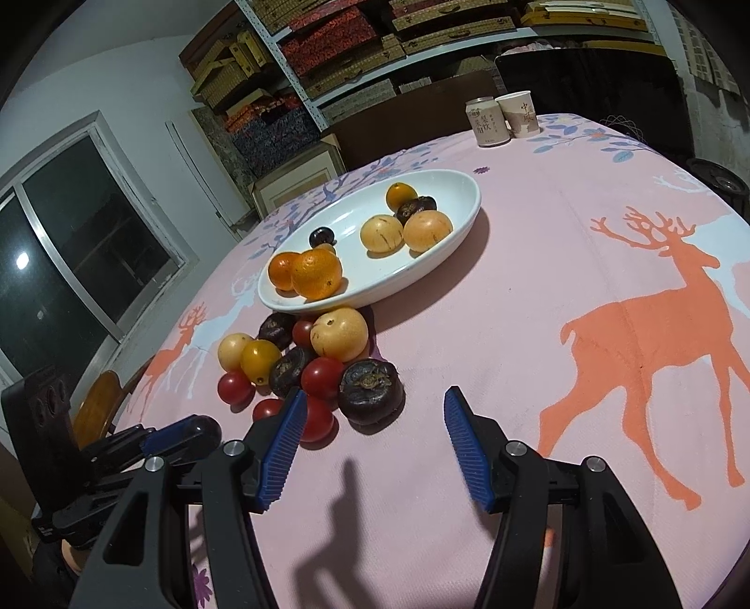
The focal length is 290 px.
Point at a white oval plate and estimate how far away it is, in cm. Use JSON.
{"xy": [392, 278], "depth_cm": 19.3}
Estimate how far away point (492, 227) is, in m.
0.246
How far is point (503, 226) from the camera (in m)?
0.240
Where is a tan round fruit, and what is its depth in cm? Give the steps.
Location: (425, 229)
Opposite edges: (406, 243), (445, 214)
Size in the image = sqrt((445 - 406)**2 + (243 - 214)**2) = 49 px
True size ~ 4.1 cm
Depth = focal length * true size / size in the image = 290 * 4.1 / 49 = 24.3 cm
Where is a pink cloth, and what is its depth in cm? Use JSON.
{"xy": [376, 521], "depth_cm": 11.7}
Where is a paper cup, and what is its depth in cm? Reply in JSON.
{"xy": [516, 106], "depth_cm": 35.5}
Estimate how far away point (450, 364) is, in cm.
16.8
